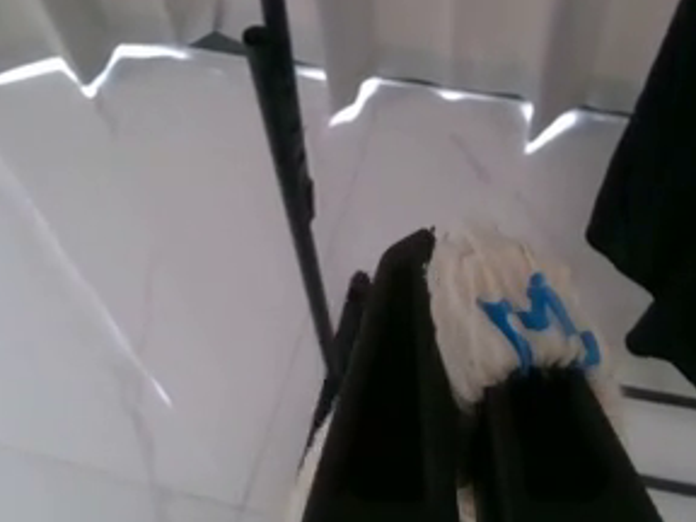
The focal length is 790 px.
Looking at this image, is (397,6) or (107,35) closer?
(397,6)

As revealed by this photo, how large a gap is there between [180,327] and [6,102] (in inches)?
25.83

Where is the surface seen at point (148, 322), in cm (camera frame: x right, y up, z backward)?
(-33.9, -10.7, -135.6)

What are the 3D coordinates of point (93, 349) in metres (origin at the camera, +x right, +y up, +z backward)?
(-0.427, -0.150, -1.334)

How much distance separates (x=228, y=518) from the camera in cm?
117.8

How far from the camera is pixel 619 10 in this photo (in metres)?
1.248

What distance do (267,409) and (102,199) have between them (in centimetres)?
53.4

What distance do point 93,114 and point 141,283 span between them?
0.417 metres

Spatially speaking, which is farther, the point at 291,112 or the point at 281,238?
the point at 281,238

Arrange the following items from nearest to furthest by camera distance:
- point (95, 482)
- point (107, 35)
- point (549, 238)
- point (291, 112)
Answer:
point (291, 112) < point (95, 482) < point (549, 238) < point (107, 35)

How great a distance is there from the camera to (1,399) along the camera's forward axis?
1296 millimetres

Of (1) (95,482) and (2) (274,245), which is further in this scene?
(2) (274,245)

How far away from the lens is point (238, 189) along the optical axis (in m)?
1.487

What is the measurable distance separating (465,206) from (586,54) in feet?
1.099

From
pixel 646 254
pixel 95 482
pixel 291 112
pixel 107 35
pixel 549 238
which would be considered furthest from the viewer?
pixel 107 35

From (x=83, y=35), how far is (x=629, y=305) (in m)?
1.174

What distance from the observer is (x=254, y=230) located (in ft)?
4.727

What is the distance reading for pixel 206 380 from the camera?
1.295m

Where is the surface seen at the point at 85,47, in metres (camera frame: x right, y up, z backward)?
(-0.527, 0.432, -1.610)

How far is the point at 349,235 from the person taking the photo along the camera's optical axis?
1.427 metres

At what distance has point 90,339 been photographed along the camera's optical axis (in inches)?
52.96

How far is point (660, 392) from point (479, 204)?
458 mm

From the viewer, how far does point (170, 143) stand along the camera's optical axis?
5.086 ft
